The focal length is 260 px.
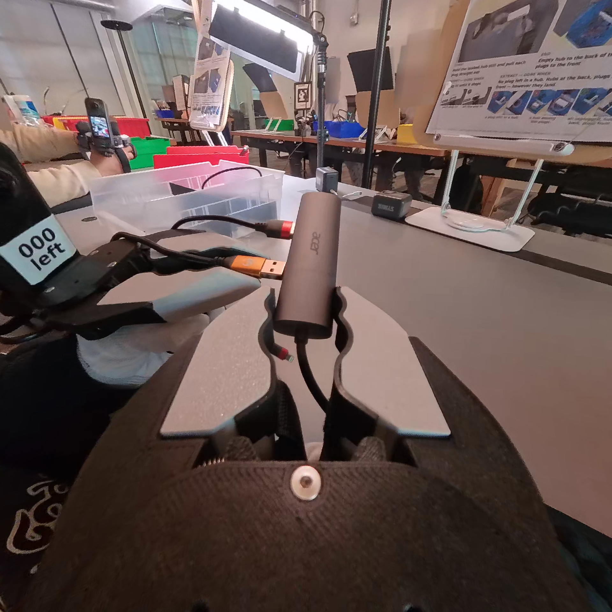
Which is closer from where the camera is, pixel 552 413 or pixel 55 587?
pixel 55 587

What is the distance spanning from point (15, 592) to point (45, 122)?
2.526m

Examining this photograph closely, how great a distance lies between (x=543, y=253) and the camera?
1.508 ft

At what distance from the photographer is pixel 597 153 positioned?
0.369 meters

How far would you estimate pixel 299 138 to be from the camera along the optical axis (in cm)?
221.6

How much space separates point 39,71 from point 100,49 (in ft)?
4.009

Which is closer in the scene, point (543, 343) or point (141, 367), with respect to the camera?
point (141, 367)

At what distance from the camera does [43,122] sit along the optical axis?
1.623 m

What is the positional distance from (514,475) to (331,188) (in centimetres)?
79.7

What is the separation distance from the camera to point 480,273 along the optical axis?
0.403 meters

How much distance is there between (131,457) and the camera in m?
0.057

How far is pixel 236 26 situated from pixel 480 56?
1.982 feet

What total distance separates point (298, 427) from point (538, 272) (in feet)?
1.479

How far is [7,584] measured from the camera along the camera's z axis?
0.461 feet

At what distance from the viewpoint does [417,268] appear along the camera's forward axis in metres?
0.413

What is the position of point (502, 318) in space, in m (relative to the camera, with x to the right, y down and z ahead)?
(0.243, 0.016, 0.317)

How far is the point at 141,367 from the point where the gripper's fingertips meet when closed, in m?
0.144

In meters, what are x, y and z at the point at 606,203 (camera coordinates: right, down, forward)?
(1.651, -0.561, 1.411)

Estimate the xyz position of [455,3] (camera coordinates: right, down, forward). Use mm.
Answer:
(263, -532, 451)

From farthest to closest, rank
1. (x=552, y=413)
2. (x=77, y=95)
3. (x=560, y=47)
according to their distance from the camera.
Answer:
(x=77, y=95) > (x=560, y=47) > (x=552, y=413)

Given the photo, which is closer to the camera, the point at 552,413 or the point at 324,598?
the point at 324,598

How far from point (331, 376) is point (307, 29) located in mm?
893

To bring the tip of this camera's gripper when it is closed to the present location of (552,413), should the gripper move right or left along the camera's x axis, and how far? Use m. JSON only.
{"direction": "right", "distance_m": 0.210}

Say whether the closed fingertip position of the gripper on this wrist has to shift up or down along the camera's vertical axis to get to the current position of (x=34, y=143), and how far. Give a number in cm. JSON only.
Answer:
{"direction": "up", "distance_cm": 42.5}

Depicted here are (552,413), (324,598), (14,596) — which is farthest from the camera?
(552,413)

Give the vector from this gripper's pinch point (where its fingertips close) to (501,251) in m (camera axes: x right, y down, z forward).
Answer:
(0.354, -0.090, 0.321)

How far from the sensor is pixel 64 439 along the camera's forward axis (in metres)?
0.192
